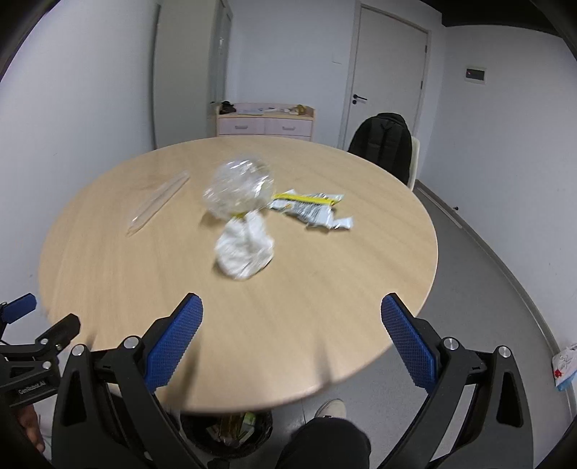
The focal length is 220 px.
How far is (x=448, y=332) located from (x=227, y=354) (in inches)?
49.93

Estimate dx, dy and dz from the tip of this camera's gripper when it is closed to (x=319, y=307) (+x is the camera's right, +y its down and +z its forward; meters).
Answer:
(0.023, 0.031, 0.070)

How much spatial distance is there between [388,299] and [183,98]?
4.926 feet

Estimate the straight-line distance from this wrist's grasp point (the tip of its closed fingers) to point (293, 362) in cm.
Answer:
6.7

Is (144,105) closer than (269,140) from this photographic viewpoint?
No

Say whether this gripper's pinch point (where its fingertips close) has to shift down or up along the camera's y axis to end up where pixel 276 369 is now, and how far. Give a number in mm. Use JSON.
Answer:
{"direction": "down", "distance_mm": 66}

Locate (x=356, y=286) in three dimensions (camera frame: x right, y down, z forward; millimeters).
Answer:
(65, 55, 223)

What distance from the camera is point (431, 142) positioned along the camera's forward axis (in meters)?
2.281

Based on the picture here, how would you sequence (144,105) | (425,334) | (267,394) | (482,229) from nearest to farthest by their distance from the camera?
(425,334) → (267,394) → (144,105) → (482,229)

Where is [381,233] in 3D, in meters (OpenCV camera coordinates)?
(0.127, -0.002, 0.307)

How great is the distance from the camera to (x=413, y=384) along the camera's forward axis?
712mm

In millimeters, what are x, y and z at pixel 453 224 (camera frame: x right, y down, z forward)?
(1677, -106, 1905)

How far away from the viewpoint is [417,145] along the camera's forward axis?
43.32 inches

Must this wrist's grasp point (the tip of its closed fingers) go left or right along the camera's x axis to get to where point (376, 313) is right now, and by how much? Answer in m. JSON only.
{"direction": "right", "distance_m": 0.078}

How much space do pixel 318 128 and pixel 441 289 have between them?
6.217ft

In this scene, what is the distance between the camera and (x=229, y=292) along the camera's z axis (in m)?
0.203

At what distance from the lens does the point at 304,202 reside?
0.316m

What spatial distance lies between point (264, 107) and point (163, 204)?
6.068ft

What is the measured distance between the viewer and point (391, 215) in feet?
1.171

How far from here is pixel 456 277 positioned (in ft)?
4.175

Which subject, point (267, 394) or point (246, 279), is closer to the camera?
point (267, 394)

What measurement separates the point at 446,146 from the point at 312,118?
170.3 centimetres

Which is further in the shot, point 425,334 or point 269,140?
point 269,140

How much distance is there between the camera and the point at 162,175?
428 millimetres

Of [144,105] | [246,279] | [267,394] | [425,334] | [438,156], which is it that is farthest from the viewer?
[438,156]

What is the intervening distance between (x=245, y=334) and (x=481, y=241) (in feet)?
7.878

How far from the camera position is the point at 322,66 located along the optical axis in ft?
5.685
